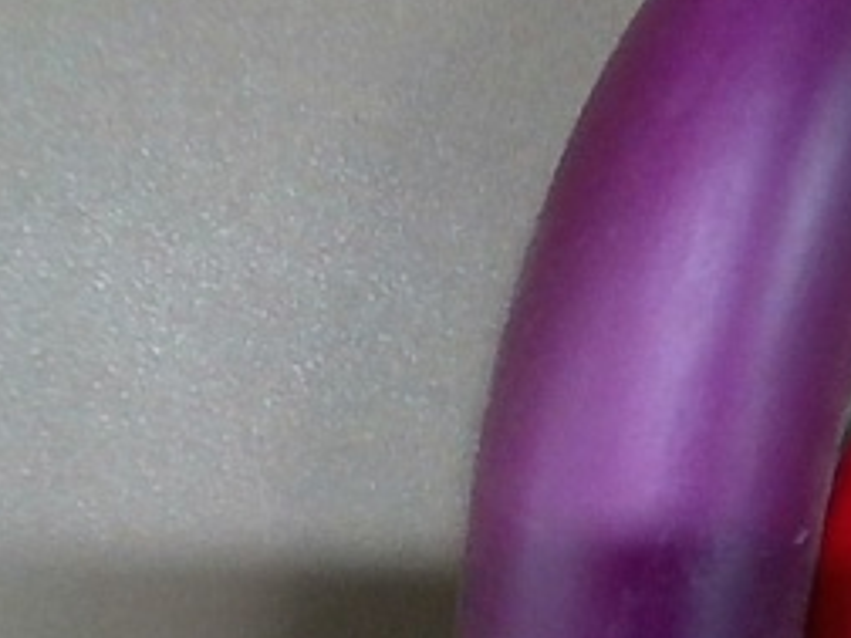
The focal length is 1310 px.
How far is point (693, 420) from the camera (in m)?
0.125
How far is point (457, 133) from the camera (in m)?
0.170
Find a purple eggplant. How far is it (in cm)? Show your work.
Location: (720, 207)
Edges: (470, 544), (807, 591)
Apparent span = √((807 - 470)² + (591 - 544)²) = 340 px
True span ≈ 3.5 cm
Depth = focal length × true span / apparent span = 1310 × 3.5 / 340 = 13.5 cm
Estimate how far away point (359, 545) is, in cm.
17.0
